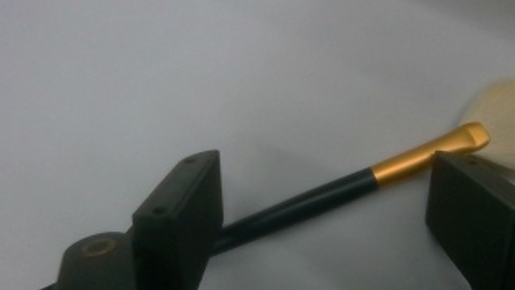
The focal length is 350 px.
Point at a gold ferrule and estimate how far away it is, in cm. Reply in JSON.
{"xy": [465, 140], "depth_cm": 9.9}
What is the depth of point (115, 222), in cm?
12.0
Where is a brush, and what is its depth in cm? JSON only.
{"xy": [506, 132], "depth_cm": 10.6}
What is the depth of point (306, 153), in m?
0.118
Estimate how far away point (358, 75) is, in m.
0.121
